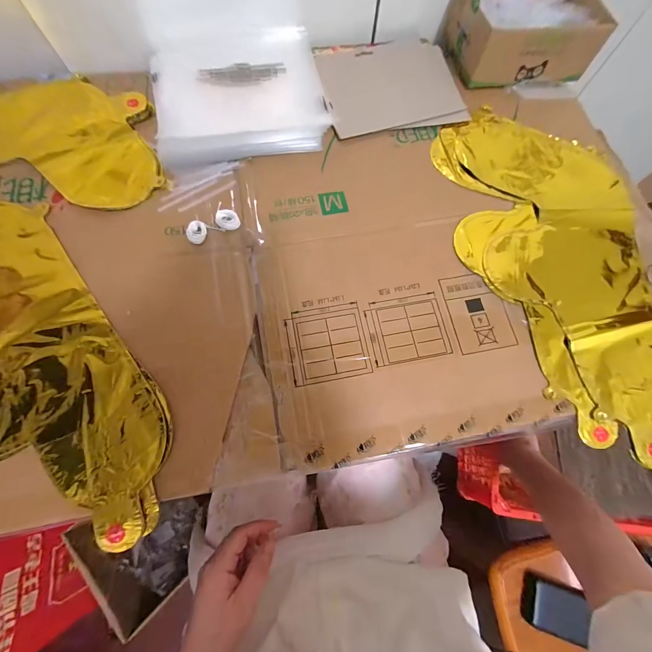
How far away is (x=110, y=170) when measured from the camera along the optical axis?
38.3 cm

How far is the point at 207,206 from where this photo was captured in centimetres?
37.9

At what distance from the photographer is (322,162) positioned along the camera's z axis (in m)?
0.408

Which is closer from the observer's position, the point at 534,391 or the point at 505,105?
the point at 534,391

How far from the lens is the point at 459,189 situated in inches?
15.73

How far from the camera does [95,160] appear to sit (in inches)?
15.26

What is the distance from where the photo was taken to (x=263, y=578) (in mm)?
308

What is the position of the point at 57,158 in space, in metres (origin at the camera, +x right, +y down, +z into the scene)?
(-0.338, -0.210, 0.387)

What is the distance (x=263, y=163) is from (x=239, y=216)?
0.089 meters

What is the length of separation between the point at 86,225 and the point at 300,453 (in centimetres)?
36.0

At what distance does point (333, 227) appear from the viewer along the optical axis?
37.3cm

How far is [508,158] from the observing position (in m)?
0.415

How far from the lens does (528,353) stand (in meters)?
0.334

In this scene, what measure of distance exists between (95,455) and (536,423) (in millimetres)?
426

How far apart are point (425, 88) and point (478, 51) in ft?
0.250

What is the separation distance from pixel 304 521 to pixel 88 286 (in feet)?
1.302

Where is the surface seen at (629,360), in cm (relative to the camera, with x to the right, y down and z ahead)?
(32.8, 3.7, 33.3)

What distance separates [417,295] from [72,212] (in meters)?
0.420

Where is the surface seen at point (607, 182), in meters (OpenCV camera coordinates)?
(0.373, -0.191, 0.408)

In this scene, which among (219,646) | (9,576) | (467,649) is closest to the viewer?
(219,646)

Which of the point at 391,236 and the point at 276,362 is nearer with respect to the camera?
the point at 276,362

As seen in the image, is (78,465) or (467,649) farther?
(467,649)

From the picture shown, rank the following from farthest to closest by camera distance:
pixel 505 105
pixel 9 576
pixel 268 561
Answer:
pixel 9 576 > pixel 505 105 > pixel 268 561
